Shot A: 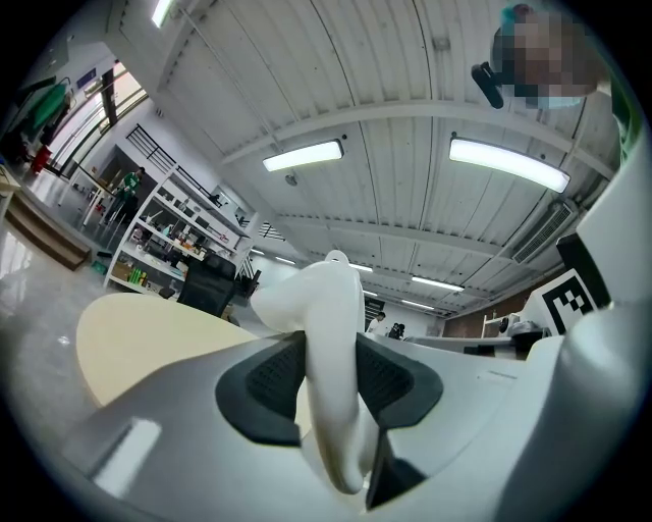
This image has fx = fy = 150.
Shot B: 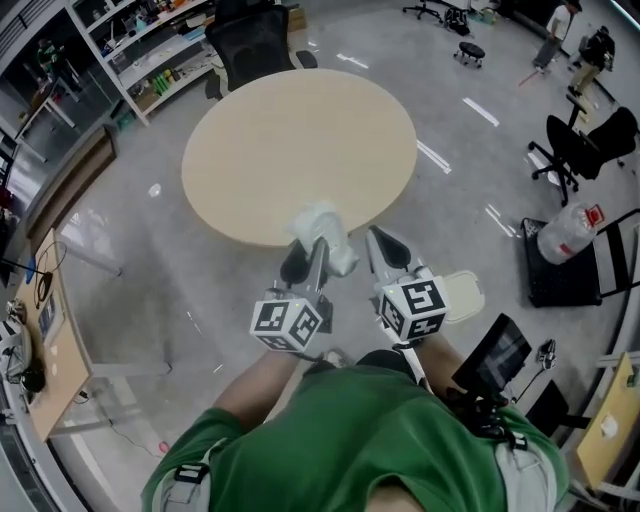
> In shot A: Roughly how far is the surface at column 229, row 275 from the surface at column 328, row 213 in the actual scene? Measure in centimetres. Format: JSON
{"result_cm": 224}
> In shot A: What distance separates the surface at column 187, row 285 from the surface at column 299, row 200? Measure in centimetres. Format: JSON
{"result_cm": 251}
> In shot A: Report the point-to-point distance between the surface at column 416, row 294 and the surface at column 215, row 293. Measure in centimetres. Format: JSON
{"result_cm": 577}
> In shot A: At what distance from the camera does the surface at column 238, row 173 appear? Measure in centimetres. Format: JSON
{"result_cm": 272}
